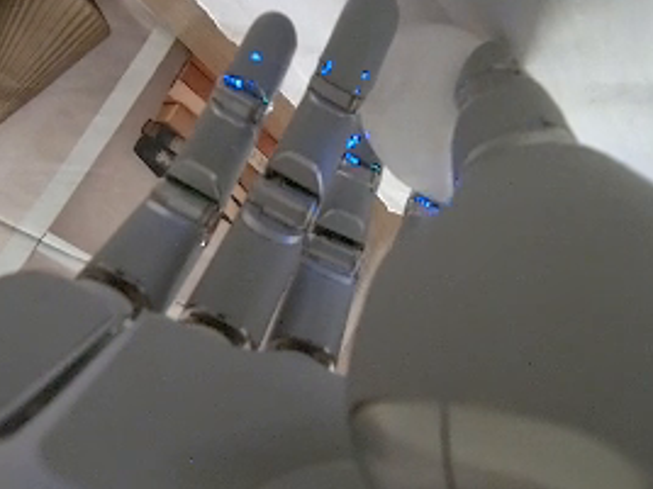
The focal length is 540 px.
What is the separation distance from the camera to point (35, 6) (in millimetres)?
370

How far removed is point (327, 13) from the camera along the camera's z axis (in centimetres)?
20.4

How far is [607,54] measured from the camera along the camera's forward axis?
0.12 meters

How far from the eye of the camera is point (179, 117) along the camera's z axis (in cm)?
45.4

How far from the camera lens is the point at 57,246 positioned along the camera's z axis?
428mm

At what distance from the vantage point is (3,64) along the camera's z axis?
37.0cm

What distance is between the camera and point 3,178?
15.47 inches

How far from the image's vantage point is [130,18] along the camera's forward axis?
410mm
